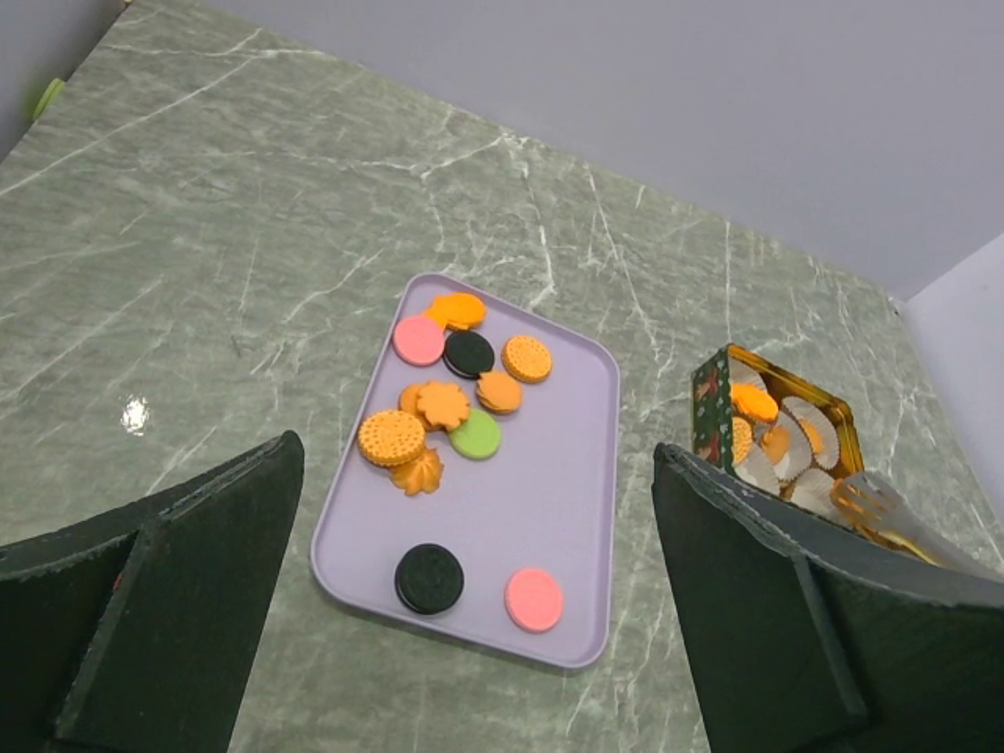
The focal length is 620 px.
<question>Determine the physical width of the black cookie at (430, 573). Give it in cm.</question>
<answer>4.4 cm</answer>
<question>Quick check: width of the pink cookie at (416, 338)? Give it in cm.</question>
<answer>4.4 cm</answer>
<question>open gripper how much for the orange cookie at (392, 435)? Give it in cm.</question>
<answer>4.7 cm</answer>
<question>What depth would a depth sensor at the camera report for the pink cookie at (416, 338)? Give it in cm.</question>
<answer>51.7 cm</answer>
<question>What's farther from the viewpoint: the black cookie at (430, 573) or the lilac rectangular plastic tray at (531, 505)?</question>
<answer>the lilac rectangular plastic tray</answer>
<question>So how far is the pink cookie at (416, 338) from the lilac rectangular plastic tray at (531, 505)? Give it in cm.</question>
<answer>16.8 cm</answer>
